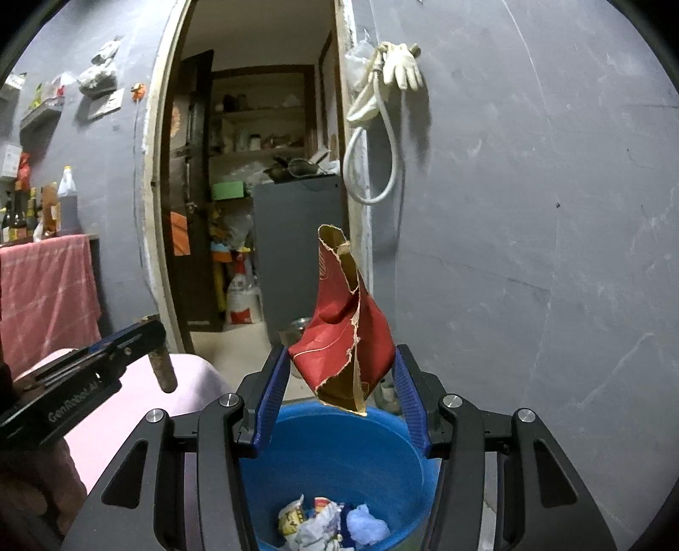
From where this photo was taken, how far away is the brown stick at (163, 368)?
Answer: 14.7 centimetres
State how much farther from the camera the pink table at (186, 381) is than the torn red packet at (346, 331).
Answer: 19.9 centimetres
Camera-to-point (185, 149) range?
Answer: 130.3 centimetres
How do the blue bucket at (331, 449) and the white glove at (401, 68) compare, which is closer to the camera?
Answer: the blue bucket
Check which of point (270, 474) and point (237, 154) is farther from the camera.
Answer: point (237, 154)
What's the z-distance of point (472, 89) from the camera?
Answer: 39.1 centimetres
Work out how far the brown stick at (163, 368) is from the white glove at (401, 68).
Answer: 76.8 centimetres
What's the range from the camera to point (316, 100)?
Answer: 176.6 centimetres
